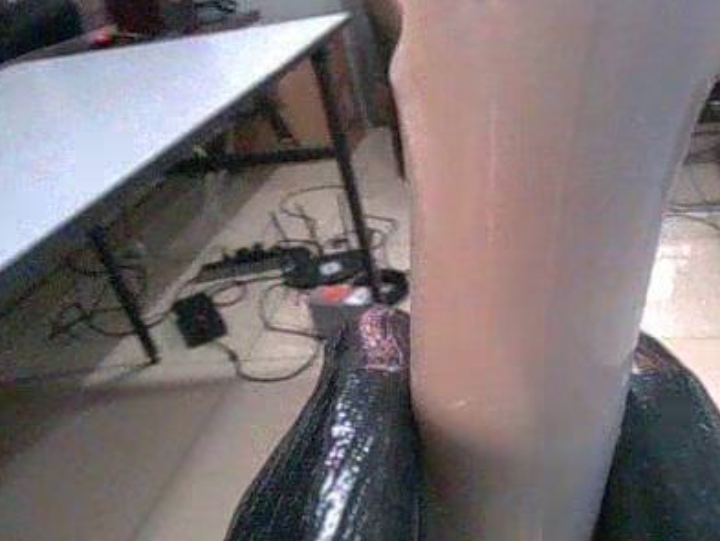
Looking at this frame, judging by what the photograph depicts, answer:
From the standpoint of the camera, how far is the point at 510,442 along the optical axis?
0.06 meters

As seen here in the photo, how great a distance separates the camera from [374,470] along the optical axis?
0.205 feet

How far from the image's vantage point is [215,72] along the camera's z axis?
99.7 cm

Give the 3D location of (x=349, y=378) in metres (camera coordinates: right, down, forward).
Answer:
(-0.001, 0.011, 0.074)

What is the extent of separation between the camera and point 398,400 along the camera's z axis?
0.07 m

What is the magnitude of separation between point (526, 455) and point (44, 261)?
1.912ft

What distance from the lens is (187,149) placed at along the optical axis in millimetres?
784

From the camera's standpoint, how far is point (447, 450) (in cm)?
6.8

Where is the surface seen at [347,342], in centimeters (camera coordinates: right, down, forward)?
(-0.1, 0.8, 8.6)

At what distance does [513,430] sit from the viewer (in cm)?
6.3

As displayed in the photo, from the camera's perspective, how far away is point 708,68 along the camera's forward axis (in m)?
0.07

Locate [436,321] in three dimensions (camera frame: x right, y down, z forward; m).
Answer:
(0.007, 0.004, 0.062)

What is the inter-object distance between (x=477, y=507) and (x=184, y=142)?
0.75m

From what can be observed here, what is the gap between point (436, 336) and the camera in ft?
0.21
